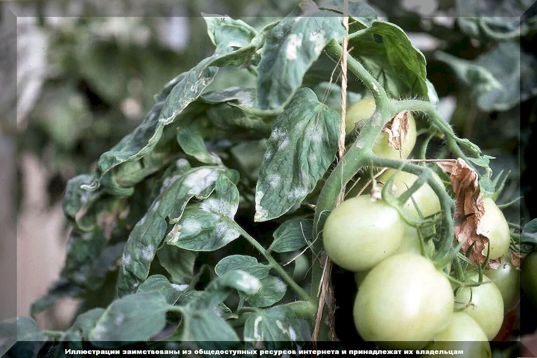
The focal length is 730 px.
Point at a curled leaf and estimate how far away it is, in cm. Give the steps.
Position in the image: (468, 210)
Endpoints: (456, 160), (481, 263)
Span in pixels = sqrt((481 - 456)**2 + (263 - 160)**2) = 106 px
True span ~ 6.8 cm
Distance from the camera = focal length * true span / span in pixels = 730 * 6.8 / 106 = 46.8 cm
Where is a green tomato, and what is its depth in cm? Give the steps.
Position in the image: (403, 303)
Endpoints: (356, 327), (447, 279)
Span in pixels = sqrt((447 - 356)**2 + (327 - 279)**2) = 103 px
True span ~ 5.8 cm
Distance from the camera = focal length * true span / span in pixels = 730 * 5.8 / 103 = 41.1 cm
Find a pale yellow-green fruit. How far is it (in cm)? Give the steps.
Position in the image: (362, 233)
Endpoints: (325, 249), (400, 215)
Span in pixels = sqrt((400 - 325)**2 + (249 - 215)**2) = 82 px
True span ~ 4.8 cm
Distance from the camera = focal length * true span / span in pixels = 730 * 4.8 / 82 = 42.7 cm
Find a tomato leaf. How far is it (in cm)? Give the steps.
Position in the image: (295, 155)
Endpoints: (265, 220), (319, 102)
Span in pixels = sqrt((319 - 265)**2 + (220 - 102)**2) = 130 px
True span ~ 8.6 cm
Distance from the camera = focal length * true span / span in pixels = 730 * 8.6 / 130 = 48.3 cm
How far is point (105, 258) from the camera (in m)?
0.642
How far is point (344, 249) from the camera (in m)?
0.422
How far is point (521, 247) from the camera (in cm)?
52.1
